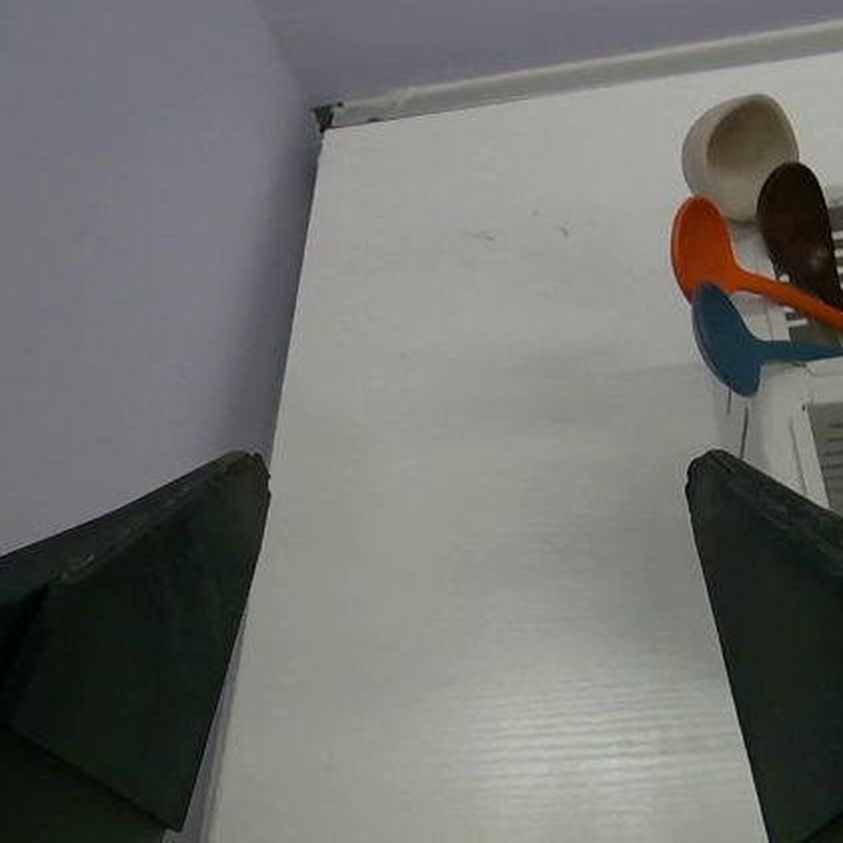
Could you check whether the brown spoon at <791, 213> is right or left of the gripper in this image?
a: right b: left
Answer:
a
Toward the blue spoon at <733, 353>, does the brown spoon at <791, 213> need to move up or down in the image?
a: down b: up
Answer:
a
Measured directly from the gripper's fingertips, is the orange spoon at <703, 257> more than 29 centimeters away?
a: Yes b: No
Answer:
b
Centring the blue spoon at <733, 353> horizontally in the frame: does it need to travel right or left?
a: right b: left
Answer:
b
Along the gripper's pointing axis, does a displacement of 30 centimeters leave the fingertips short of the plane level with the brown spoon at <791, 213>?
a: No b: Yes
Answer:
a
